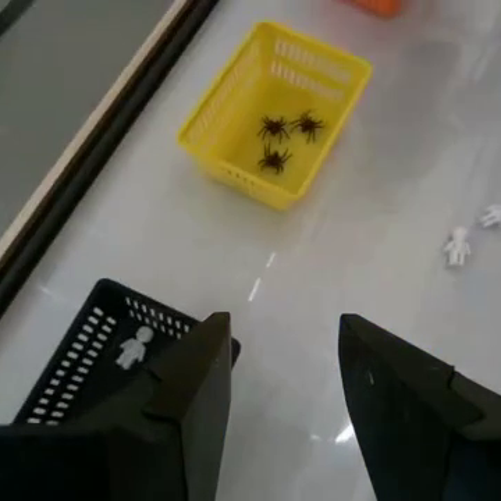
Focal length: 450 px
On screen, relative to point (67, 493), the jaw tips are higher.
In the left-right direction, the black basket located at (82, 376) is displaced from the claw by 13.2 centimetres to the left.
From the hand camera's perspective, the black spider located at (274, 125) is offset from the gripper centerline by 2.5 centimetres up.
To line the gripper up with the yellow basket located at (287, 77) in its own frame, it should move 2.8 centimetres to the right and 6.8 centimetres up.
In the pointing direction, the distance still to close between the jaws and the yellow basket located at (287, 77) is 37.0 centimetres.
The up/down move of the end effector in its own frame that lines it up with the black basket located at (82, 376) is 14.4 centimetres down.
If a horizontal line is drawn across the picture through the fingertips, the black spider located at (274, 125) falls above it.
